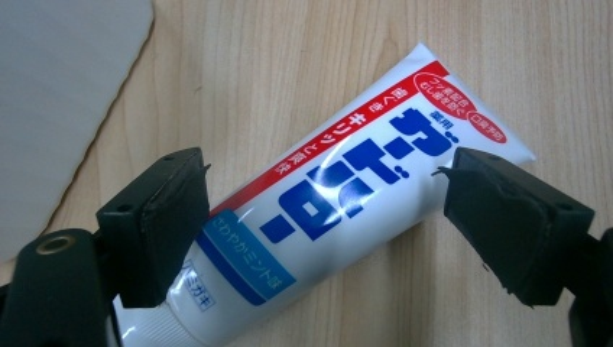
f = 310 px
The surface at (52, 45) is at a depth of 103 mm.
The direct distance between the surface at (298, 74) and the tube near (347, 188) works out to 65 mm.
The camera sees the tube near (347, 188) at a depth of 102 mm.
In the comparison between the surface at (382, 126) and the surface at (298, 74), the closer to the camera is the surface at (382, 126).
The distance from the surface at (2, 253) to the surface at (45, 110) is 60 mm.
